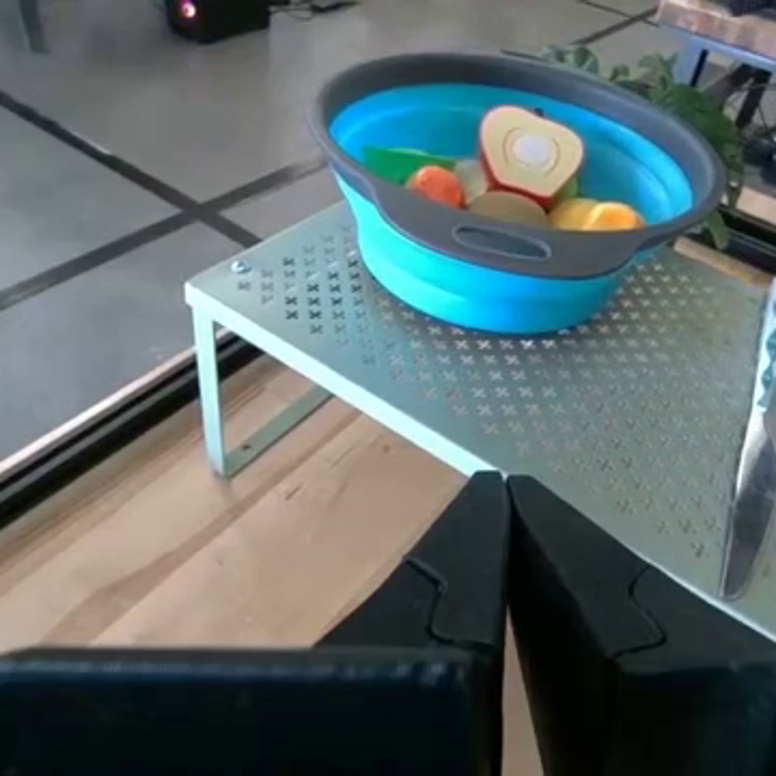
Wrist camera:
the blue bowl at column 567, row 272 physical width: 14.7 cm
